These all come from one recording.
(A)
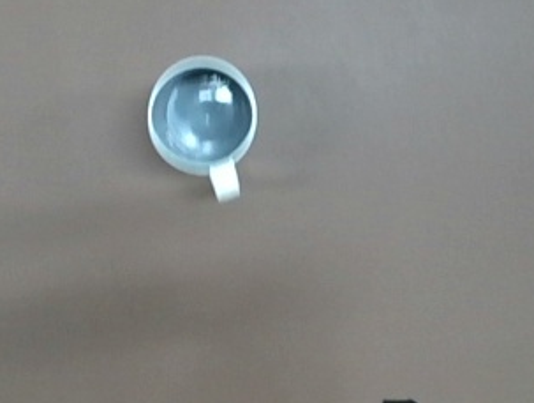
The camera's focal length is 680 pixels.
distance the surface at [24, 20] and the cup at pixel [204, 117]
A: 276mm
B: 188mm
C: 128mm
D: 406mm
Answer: B
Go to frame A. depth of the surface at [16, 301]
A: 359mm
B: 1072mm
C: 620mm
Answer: C
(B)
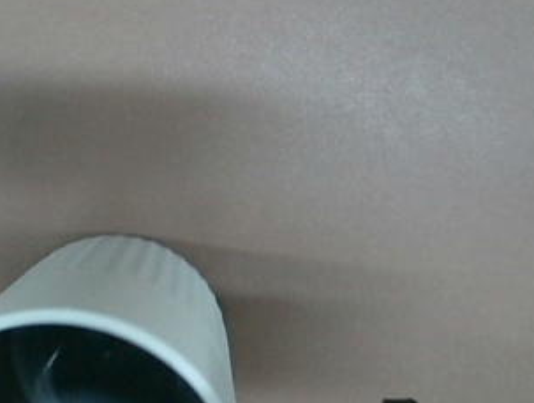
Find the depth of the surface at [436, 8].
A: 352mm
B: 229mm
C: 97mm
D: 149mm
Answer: B
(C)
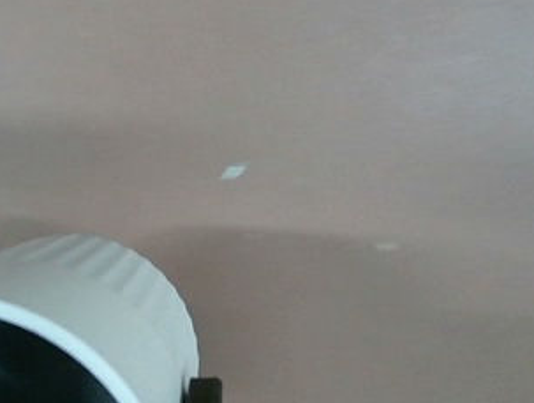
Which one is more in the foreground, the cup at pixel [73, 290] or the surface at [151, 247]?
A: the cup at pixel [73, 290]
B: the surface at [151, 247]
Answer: A
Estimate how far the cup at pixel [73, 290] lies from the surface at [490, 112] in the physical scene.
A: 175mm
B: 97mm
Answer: A
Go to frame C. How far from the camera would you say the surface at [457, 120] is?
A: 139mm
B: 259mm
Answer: B
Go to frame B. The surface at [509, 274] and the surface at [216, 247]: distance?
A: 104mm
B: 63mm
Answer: A
